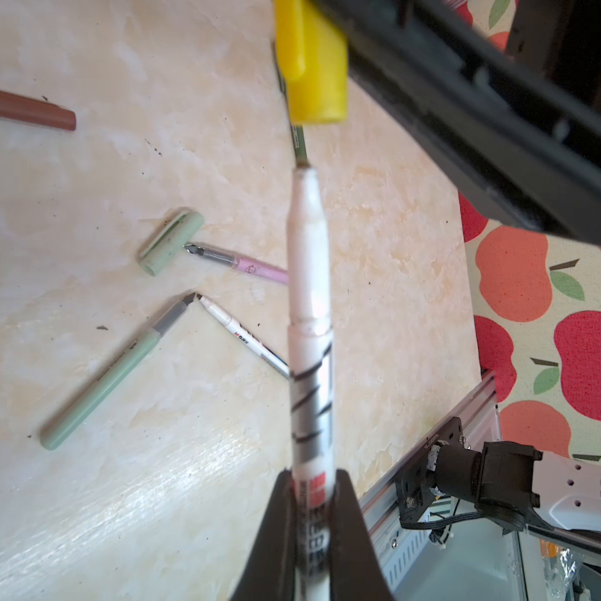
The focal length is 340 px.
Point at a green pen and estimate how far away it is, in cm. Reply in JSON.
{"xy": [78, 409], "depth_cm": 20.2}
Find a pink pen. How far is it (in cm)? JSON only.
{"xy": [232, 259], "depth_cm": 28.3}
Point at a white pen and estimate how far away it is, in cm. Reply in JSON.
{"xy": [309, 255], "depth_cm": 6.7}
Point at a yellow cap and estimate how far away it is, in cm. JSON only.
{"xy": [309, 44], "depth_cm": 5.4}
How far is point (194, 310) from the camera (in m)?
0.263
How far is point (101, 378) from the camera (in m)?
0.212
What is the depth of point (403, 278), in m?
0.492
